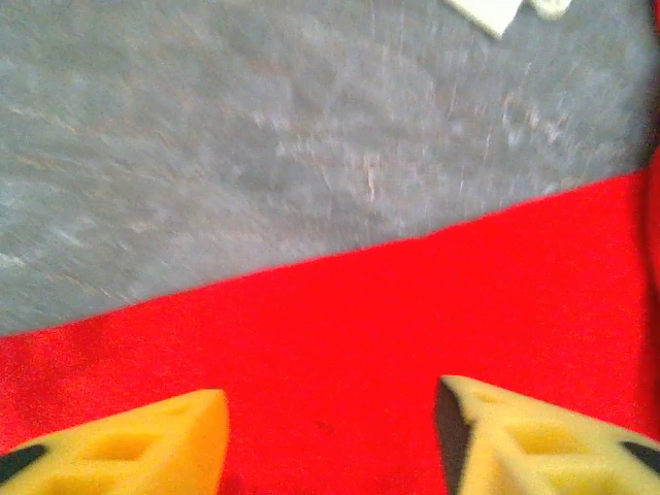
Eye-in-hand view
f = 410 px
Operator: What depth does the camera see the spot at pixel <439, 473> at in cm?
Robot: Around 17.5 centimetres
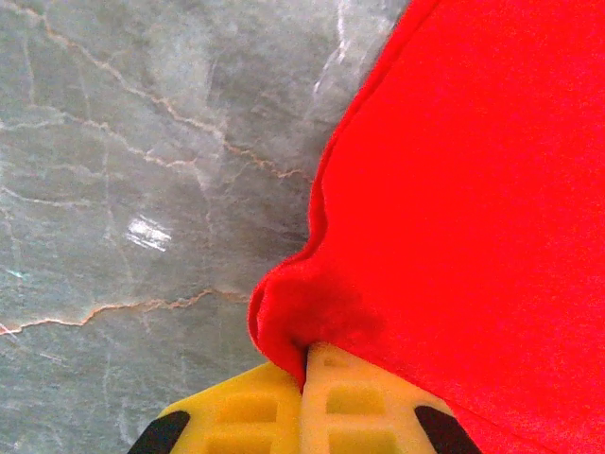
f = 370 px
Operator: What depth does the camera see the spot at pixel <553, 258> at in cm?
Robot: Around 9.0 centimetres
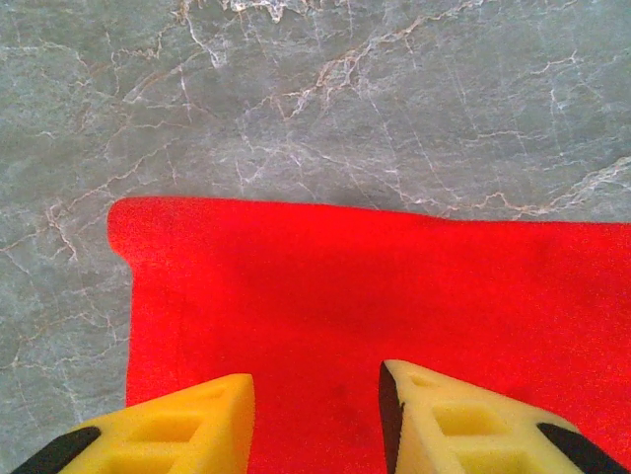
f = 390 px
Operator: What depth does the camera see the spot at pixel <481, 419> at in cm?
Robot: Around 7.0 centimetres
